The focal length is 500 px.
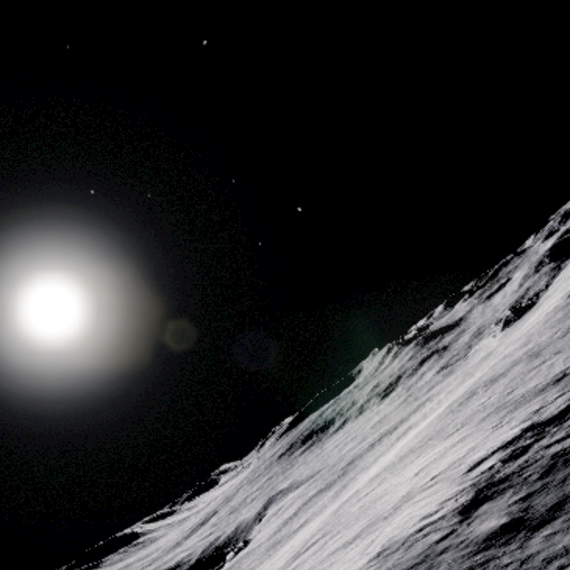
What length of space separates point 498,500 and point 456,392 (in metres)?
56.3

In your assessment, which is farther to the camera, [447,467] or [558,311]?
[558,311]

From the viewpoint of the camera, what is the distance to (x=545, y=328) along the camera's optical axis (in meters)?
58.3

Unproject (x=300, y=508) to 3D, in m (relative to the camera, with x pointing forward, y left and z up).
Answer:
(76.92, -2.24, -35.85)

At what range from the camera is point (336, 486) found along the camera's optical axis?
7326 cm

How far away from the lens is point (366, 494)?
108 ft

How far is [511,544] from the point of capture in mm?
13031

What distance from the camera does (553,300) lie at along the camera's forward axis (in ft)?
266

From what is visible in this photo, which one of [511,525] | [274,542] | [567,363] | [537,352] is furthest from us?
[274,542]

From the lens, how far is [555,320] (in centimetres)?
5915

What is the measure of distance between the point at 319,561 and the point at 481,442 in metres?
9.90

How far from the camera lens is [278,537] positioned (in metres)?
63.9

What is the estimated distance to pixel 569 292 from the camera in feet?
245

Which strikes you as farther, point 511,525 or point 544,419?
point 544,419

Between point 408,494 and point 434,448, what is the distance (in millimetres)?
8623

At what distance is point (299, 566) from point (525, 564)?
1731 centimetres

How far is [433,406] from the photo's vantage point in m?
79.7

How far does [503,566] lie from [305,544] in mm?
23317

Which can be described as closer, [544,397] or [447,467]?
[447,467]

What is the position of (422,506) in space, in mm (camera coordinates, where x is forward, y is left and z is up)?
(20305, -5438, -9098)

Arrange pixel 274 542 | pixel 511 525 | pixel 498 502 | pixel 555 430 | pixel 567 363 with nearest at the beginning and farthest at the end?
pixel 511 525
pixel 498 502
pixel 555 430
pixel 567 363
pixel 274 542

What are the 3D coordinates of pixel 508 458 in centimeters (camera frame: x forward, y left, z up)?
(2034, -855, -694)

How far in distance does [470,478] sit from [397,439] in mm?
56210
